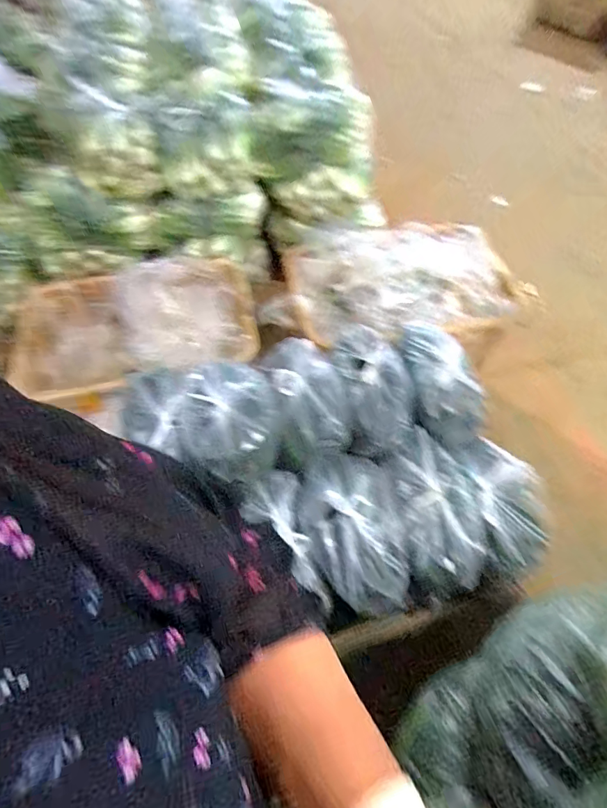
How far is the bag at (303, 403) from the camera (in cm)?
108.2
